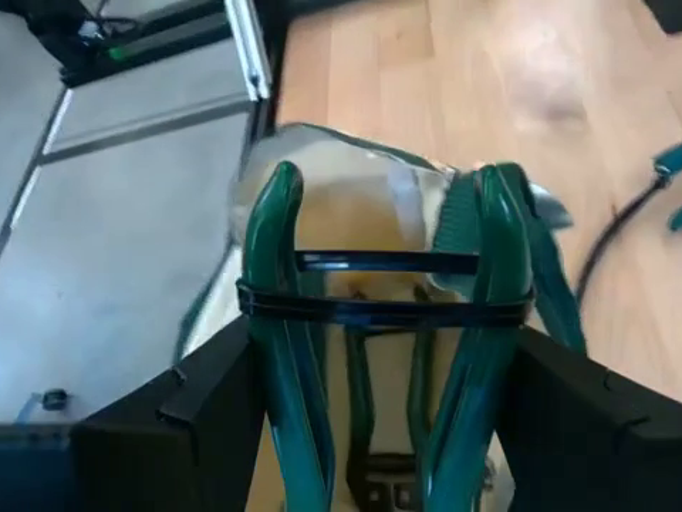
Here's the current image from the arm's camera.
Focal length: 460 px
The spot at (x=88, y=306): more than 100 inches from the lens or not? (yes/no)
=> no
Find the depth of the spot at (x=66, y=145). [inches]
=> around 82.9 inches
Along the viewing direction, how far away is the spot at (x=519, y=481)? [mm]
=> around 86 millimetres
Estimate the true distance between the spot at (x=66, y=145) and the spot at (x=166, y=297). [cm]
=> around 115.9 centimetres
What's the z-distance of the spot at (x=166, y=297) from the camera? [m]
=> around 1.463 metres
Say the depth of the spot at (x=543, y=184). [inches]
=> around 11.6 inches
